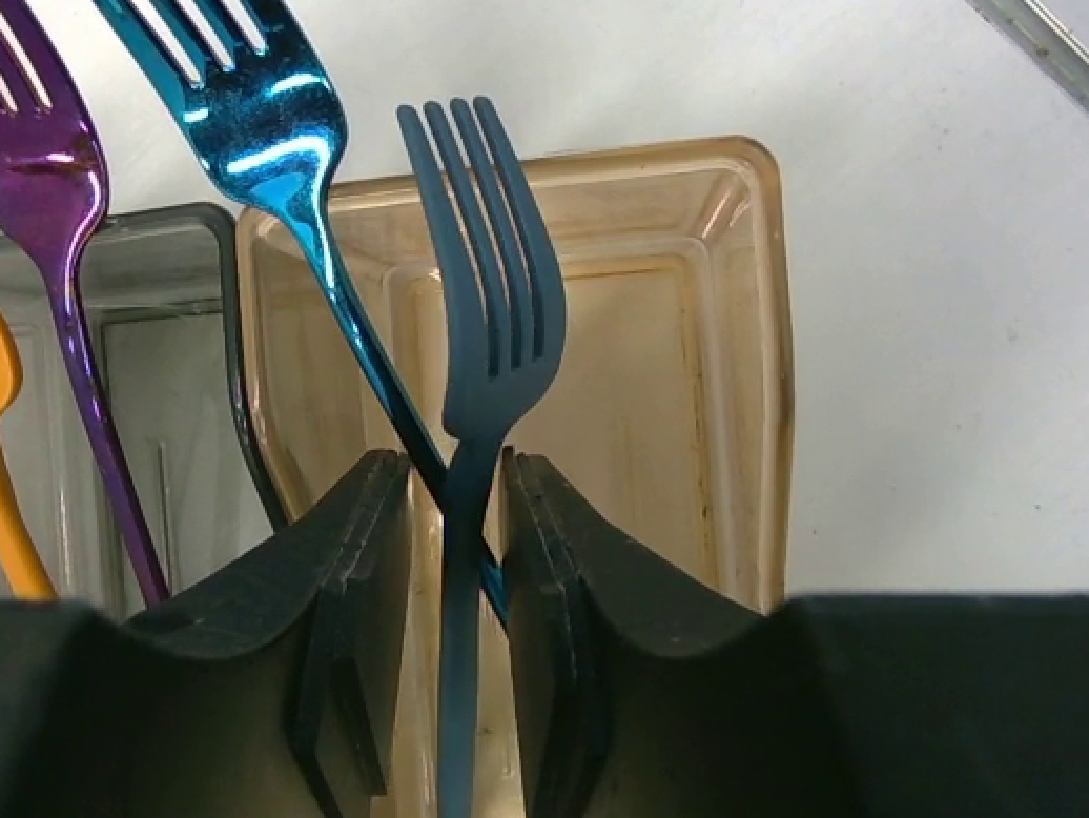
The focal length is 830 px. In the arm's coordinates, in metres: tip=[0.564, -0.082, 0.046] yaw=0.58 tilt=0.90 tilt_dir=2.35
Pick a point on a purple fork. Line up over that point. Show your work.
Purple fork: pixel (32, 148)
Spot straight below the gripper: (440, 458)
Gap right in the image: about -0.058 m
Gap up in the image: about 0.051 m
Image right, in the arm's axes = (cos(yaw), sin(yaw)) = (cos(0.58), sin(0.58)) = (0.836, 0.548)
Image up, in the arm's axes = (-sin(yaw), cos(yaw)) = (-0.548, 0.836)
Move = gap right * image right + gap up * image up = -0.058 * (0.836, 0.548) + 0.051 * (-0.548, 0.836) = (-0.076, 0.011) m
Target = tip + move = (0.564, -0.082) + (-0.076, 0.011) = (0.488, -0.071) m
Distance to move = sqrt((-0.076)^2 + 0.011^2) = 0.077 m
Already lined up (within 0.02 m)? 0.077 >= 0.02, so no
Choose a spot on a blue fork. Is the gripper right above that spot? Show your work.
Blue fork: pixel (261, 120)
Spot straight below the gripper: (440, 458)
Gap right in the image: about -0.016 m
Gap up in the image: about 0.051 m
Image right, in the arm's axes = (cos(yaw), sin(yaw)) = (cos(0.58), sin(0.58)) = (0.836, 0.548)
Image up, in the arm's axes = (-sin(yaw), cos(yaw)) = (-0.548, 0.836)
Move = gap right * image right + gap up * image up = -0.016 * (0.836, 0.548) + 0.051 * (-0.548, 0.836) = (-0.041, 0.034) m
Target = tip + move = (0.564, -0.082) + (-0.041, 0.034) = (0.523, -0.048) m
Distance to move = sqrt((-0.041)^2 + 0.034^2) = 0.053 m
Lined up (within 0.02 m)? 0.053 >= 0.02, so no
